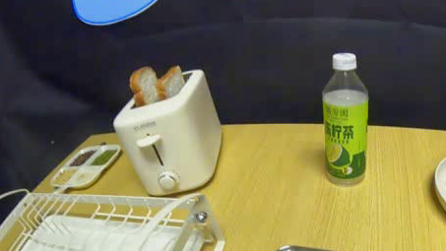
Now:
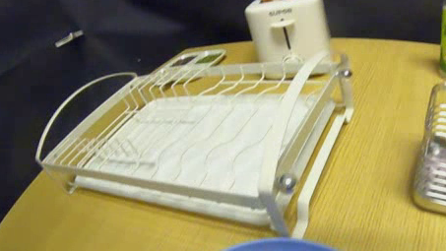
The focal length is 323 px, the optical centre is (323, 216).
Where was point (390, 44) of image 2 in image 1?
[281, 131]
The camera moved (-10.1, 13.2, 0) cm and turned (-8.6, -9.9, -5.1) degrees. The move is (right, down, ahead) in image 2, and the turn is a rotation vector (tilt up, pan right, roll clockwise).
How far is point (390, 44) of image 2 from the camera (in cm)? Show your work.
In image 1: (281, 131)
Lens distortion: too large to triangulate
Depth ≈ 58.6 cm
